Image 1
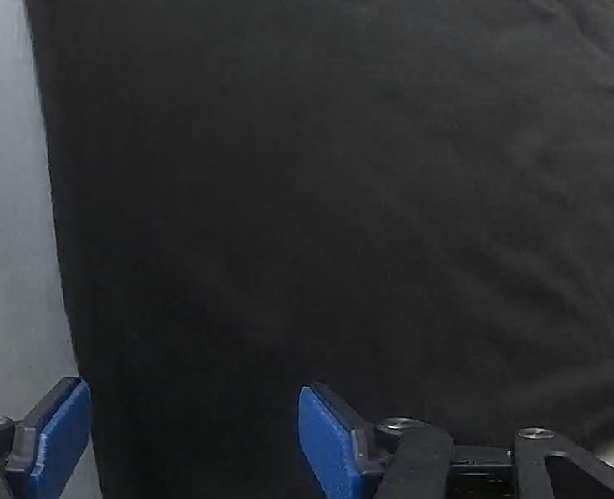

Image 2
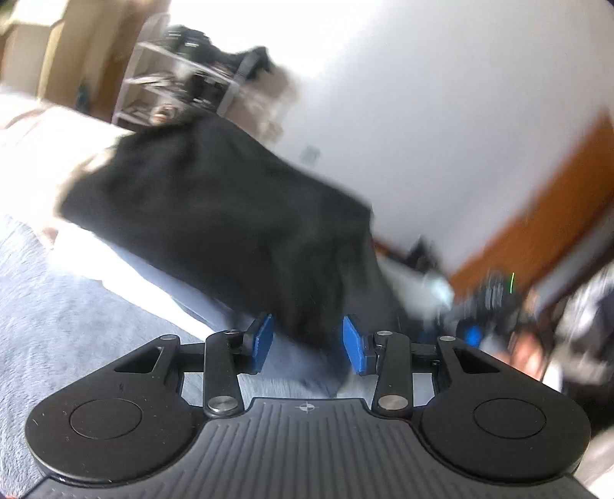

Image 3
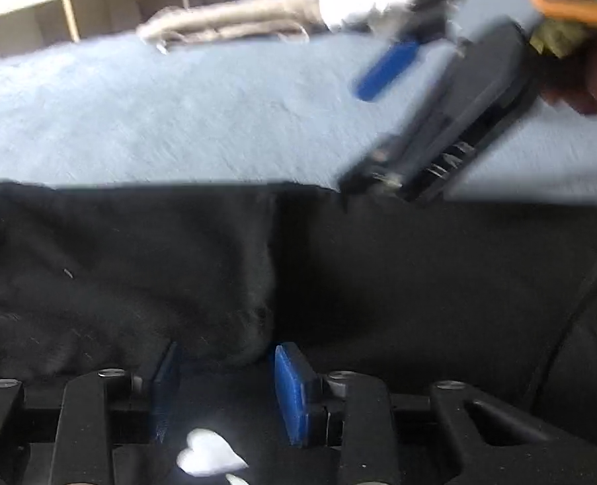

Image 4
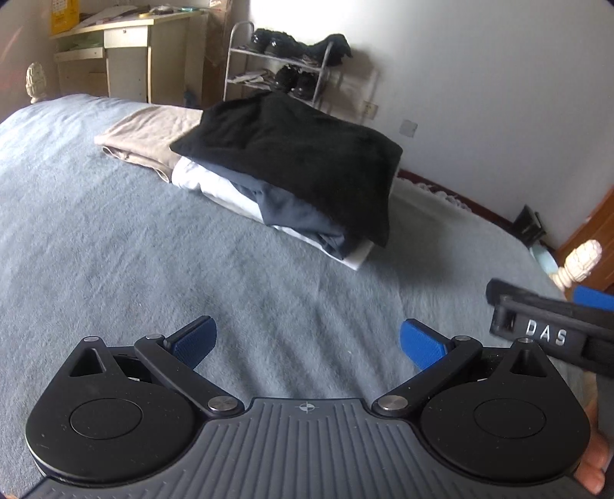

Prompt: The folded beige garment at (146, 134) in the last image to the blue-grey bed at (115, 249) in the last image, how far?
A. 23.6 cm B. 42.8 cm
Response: A

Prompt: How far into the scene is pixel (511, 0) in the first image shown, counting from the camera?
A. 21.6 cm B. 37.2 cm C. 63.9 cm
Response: B

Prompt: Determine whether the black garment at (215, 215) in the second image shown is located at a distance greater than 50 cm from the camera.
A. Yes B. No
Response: B

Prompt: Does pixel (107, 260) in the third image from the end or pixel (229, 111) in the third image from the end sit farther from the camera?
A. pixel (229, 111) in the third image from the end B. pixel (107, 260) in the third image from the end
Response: A

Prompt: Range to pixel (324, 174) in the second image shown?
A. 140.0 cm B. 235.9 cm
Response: A

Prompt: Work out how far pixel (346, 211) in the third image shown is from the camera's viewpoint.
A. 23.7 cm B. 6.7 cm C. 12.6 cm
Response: A

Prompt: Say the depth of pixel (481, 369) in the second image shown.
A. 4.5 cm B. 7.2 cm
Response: B

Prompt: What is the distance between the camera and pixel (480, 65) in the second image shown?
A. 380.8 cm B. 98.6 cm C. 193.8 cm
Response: B

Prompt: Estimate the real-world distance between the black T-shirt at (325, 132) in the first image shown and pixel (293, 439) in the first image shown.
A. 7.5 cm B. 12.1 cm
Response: B

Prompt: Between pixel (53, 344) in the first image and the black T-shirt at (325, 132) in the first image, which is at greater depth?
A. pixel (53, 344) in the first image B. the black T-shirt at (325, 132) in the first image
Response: B

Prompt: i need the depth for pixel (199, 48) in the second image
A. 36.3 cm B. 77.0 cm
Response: B

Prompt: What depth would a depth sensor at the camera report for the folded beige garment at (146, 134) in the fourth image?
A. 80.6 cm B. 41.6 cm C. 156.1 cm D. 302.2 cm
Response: B

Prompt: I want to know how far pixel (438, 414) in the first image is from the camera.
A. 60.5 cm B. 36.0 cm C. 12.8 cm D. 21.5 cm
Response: D

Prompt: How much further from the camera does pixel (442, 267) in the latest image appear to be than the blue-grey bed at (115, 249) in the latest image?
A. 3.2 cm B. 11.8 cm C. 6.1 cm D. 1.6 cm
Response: B

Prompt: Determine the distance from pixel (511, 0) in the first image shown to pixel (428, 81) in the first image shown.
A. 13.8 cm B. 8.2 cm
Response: A

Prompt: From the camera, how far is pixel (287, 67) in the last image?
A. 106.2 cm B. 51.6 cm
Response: A

